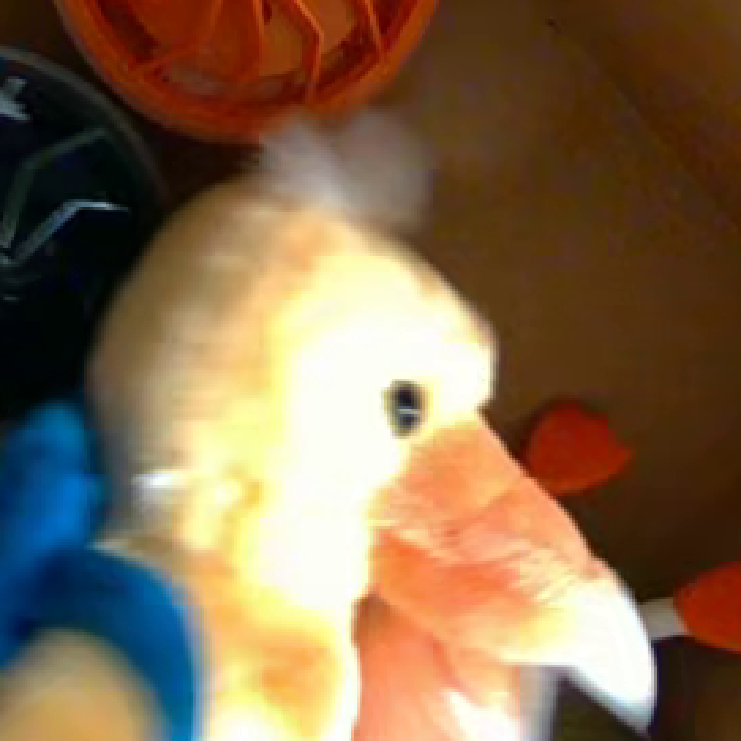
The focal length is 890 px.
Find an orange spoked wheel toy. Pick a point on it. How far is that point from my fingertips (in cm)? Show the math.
Where the fingertips would meet: pixel (254, 713), depth ≈ 9.5 cm
Orange spoked wheel toy: pixel (249, 12), depth ≈ 11.6 cm
Forward = object depth - fingertip depth = 11.6 - 9.5 = 2.1 cm
Right of the fingertips ≈ -0.1 cm
Down from the fingertips ≈ -8.5 cm
Distance = √(forward² + right² + down²) = √(2.1² + (-0.1)² + (-8.5)²) = 8.8 cm
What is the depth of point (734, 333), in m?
0.167
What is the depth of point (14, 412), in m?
0.128
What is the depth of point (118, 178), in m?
0.122
